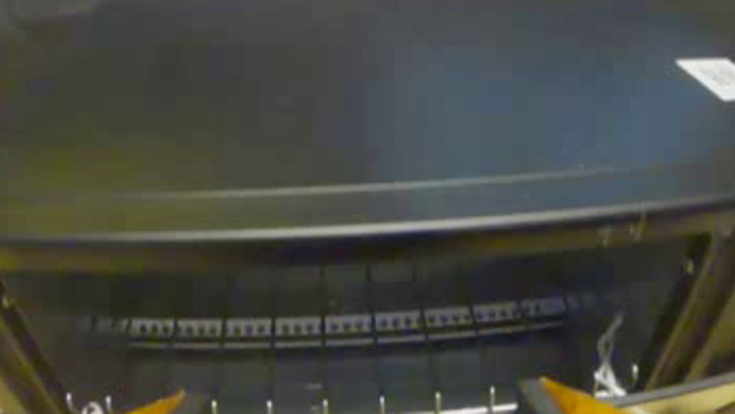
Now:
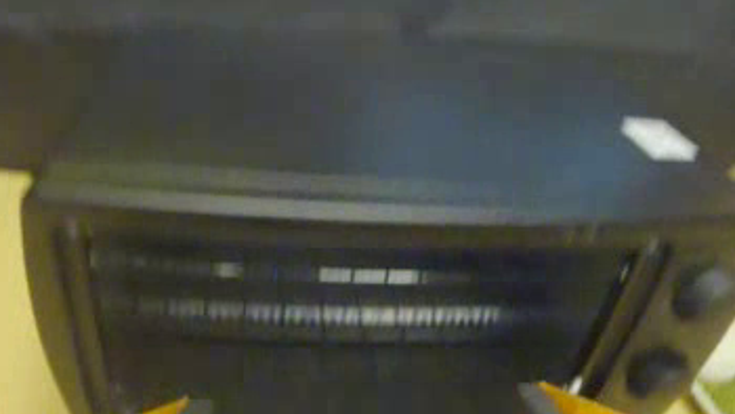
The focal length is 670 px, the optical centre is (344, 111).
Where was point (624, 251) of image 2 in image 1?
[688, 240]
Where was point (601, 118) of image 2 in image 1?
[656, 53]
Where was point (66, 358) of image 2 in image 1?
[19, 412]
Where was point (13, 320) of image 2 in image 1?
hidden
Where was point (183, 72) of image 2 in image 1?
[136, 55]
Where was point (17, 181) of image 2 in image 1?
hidden
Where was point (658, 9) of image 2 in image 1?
out of view
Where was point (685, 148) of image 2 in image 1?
out of view
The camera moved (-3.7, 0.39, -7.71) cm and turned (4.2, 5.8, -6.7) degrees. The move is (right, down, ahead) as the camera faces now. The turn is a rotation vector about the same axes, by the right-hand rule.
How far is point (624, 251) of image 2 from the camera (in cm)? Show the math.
Match in image 1: (688, 240)
Lens distortion: too large to triangulate
Depth ≈ 28.2 cm
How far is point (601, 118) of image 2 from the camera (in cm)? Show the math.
Match in image 1: (656, 53)
Lens distortion: too large to triangulate
Depth ≈ 38.0 cm
